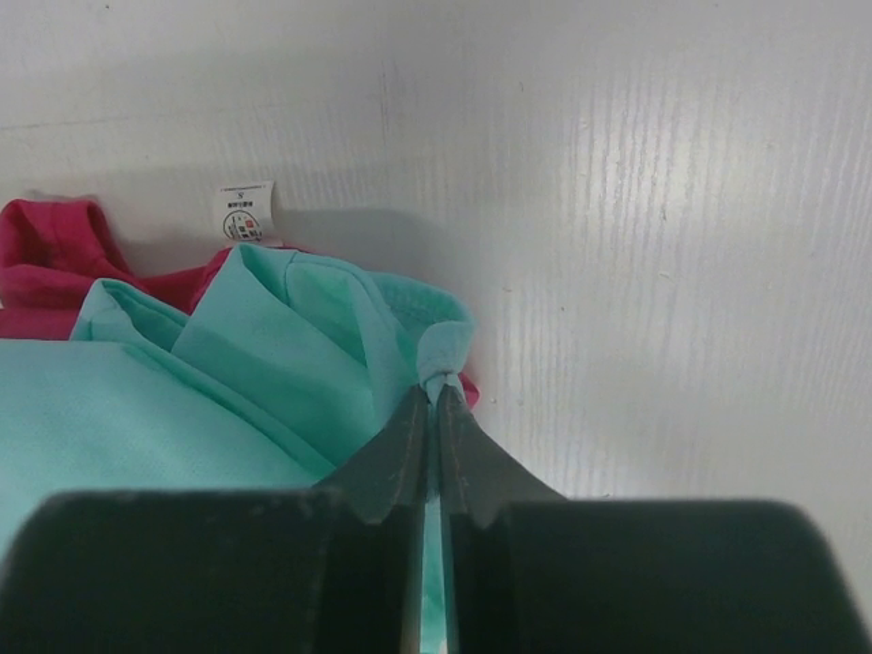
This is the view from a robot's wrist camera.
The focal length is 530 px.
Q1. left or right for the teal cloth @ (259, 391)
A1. left

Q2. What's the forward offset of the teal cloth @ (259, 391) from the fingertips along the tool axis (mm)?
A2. 18 mm

